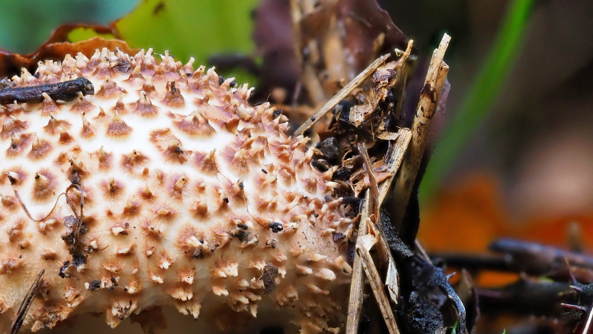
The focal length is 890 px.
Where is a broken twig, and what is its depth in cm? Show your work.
Location: (419, 133)
Endpoints: (395, 227), (446, 34)
Size in the image = √((446 − 395)² + (227 − 34)²) = 200 px
Real size ≈ 3.2 cm
Distance from the camera = focal length × real size ÷ size in the image = 890 × 3.2 ÷ 200 = 14.2 cm
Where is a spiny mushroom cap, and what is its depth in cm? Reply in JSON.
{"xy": [108, 217], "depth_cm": 11.9}
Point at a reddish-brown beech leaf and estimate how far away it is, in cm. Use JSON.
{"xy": [47, 50], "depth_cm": 16.6}
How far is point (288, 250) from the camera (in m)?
0.125
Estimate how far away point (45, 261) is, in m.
0.119
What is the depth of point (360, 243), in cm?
13.1
